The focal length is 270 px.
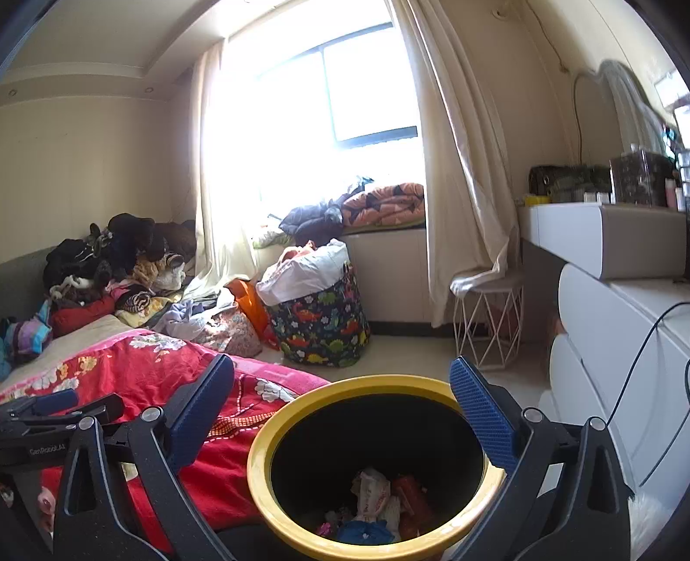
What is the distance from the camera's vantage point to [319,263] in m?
1.387

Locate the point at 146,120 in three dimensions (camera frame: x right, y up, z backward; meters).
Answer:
(-2.457, 2.007, -2.157)

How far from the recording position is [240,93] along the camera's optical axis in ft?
6.985

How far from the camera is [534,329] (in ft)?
4.105

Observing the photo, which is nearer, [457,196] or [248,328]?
[457,196]

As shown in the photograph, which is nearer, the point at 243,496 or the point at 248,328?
the point at 243,496

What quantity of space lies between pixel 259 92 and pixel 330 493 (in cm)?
305.8

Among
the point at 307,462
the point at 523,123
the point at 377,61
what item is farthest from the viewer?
the point at 377,61

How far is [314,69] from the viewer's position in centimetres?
186.1

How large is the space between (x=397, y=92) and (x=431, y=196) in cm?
104.8

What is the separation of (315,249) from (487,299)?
103.0 centimetres

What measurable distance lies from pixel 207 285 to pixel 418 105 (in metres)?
1.834

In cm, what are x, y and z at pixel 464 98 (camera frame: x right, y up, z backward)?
(64.5, 98.4, -109.1)

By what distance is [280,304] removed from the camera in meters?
1.401

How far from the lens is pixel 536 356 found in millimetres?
1191

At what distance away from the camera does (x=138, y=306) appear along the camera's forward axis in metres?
1.465

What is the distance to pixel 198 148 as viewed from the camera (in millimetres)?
1970

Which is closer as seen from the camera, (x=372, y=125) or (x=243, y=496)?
(x=243, y=496)

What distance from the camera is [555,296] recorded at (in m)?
1.151

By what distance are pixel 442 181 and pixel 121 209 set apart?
2.993 metres

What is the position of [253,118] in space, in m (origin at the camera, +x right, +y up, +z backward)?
(-0.925, 1.649, -2.236)

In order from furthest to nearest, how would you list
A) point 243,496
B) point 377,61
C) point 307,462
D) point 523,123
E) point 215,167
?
1. point 215,167
2. point 377,61
3. point 523,123
4. point 307,462
5. point 243,496

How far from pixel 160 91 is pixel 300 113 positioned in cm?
213.9
